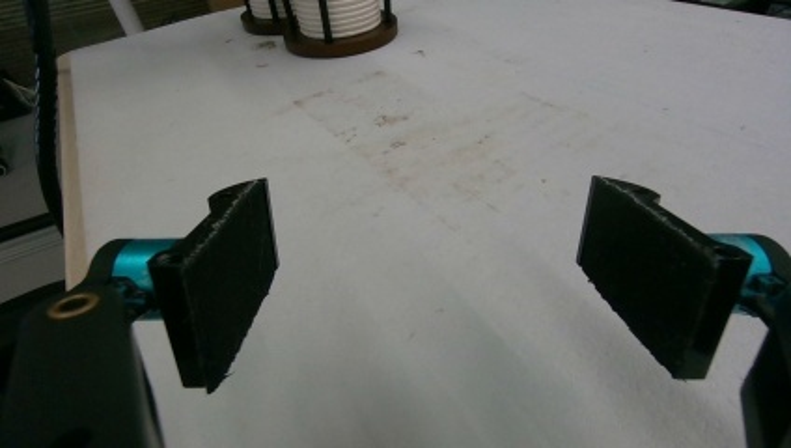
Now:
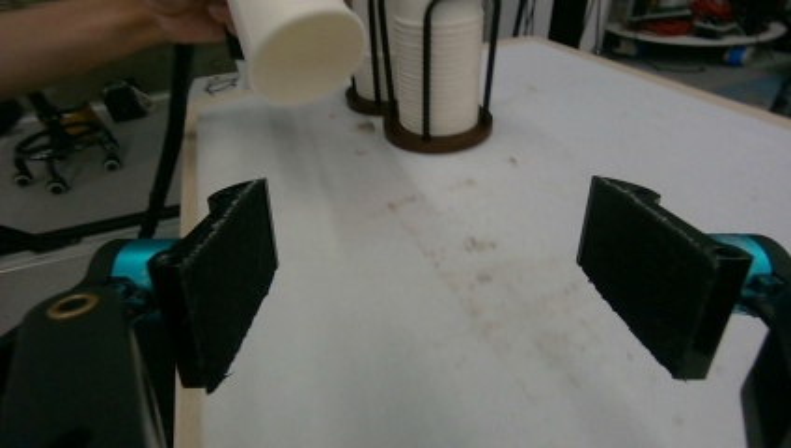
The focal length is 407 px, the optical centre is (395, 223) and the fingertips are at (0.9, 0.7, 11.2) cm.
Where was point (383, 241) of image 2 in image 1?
[291, 131]
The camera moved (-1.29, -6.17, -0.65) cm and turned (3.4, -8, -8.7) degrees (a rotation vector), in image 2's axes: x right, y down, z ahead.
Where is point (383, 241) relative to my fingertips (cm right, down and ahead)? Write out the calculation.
Match in image 1: (291, 131)
Lens distortion: small
With the camera's turn undone = (291, 131) rotated by (-3.4, 8, 8.7) degrees = (363, 148)
Shift in y = 148 - 241 = -93 px
Pixels from centre = 148 - 223 = -75 px
Depth = (focal length * move down - pixels from centre * move ahead) / shift = (407 * (-6.17) - (-75) * (-0.65)) / (-93) = (-2511.19 - 48.75) / (-93) = -2559.94 / (-93) = 27.5 cm
Right of the camera = (x - centre x) * depth / focal length = (383 - 395) * 27.5 / 407 = -0.8 cm
Down from the camera = (y - centre y) * depth / focal length = (241 - 223) * 27.5 / 407 = 1.2 cm
Offset = (right, down, depth) - fingertips = (-0.8, 1.2, 27.5) - (0.9, 0.7, 11.2) = (-1.7, 0.5, 16.3) cm
Between the fingers? no
